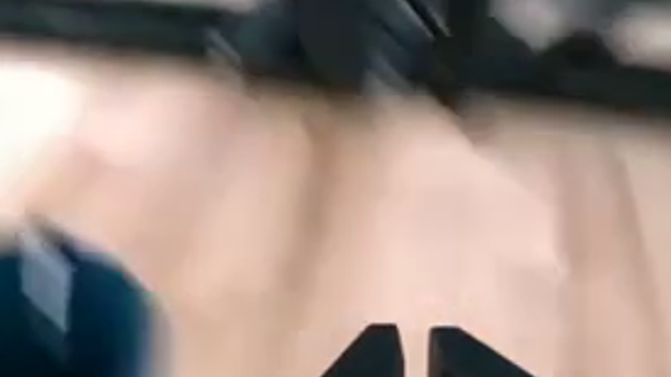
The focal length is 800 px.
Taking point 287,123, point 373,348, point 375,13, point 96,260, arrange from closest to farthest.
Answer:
point 373,348 → point 375,13 → point 96,260 → point 287,123

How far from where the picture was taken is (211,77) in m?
0.57

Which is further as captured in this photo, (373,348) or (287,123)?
(287,123)

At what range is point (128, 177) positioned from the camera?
0.47 m

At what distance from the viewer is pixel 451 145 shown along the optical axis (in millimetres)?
519

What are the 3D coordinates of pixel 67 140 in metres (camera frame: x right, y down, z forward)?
(-0.166, -0.029, 0.495)

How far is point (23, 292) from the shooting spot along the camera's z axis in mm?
219

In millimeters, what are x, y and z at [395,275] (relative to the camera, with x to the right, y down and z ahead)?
(31, 45, 409)

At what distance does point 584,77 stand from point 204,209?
29.7 cm

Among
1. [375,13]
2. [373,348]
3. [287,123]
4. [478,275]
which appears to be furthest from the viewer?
[287,123]

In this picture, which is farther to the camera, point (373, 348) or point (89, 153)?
point (89, 153)

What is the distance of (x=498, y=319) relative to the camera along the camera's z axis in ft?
1.27

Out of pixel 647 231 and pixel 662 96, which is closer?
pixel 647 231

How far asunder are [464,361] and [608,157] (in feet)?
1.51

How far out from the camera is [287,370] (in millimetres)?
352

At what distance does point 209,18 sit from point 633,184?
1.099ft

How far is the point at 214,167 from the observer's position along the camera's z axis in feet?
1.57

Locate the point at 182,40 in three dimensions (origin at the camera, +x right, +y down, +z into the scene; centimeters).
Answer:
(-11.1, -10.7, 58.3)

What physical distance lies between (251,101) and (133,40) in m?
0.11

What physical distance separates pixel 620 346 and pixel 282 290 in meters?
0.17

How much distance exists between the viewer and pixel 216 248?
16.49 inches

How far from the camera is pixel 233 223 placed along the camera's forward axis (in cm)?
43.6

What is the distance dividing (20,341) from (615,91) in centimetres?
45.5
